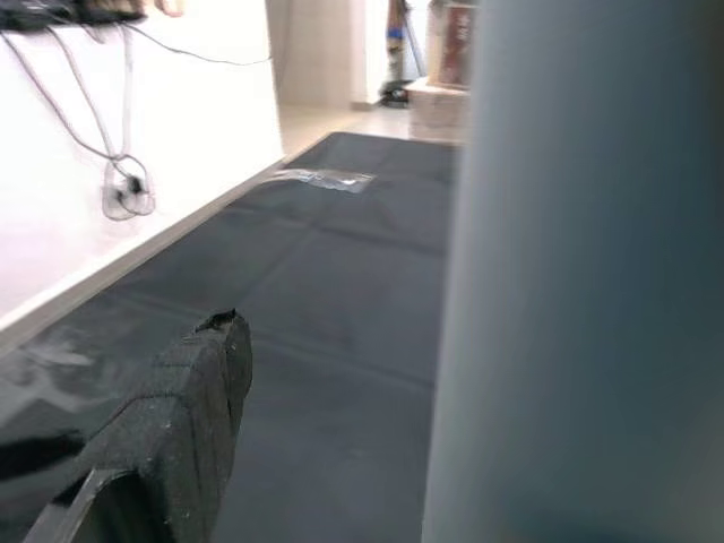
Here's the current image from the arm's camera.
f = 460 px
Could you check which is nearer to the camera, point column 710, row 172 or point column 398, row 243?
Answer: Point column 710, row 172
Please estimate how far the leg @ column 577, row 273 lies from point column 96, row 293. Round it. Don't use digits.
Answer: Forty-one centimetres
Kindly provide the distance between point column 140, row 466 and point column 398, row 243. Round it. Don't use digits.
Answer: Thirty-eight centimetres
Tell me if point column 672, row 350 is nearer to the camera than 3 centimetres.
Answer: No
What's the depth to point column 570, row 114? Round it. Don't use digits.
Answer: Five centimetres
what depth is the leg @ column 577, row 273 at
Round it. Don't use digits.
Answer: Five centimetres
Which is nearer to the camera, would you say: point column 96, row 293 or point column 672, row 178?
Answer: Point column 672, row 178
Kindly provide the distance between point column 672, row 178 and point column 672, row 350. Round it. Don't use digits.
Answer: Two centimetres
